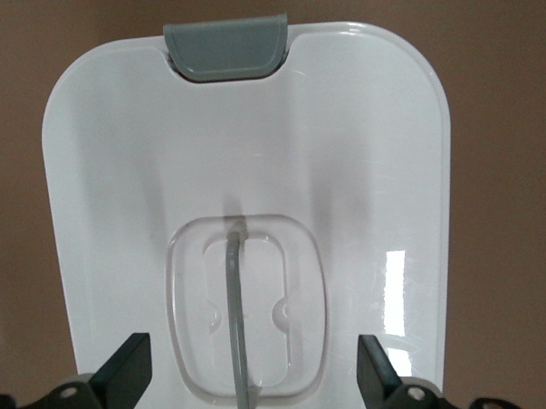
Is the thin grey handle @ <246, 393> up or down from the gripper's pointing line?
down
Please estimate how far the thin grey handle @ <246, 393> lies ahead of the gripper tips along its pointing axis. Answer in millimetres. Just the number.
43
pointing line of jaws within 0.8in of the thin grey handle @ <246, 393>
nope
